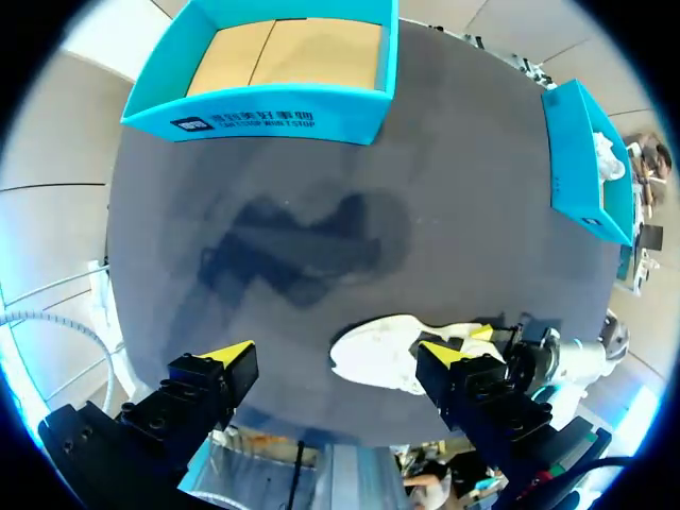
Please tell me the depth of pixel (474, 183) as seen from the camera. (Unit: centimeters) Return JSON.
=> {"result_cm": 30.6}
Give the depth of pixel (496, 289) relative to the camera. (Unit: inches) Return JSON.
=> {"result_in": 13.4}
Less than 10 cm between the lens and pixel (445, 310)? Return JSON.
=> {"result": false}
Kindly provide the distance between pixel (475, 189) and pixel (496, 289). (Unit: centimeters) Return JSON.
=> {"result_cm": 18.7}
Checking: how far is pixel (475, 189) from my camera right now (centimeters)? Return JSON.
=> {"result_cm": 30.9}
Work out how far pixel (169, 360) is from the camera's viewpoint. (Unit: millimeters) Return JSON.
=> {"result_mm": 384}
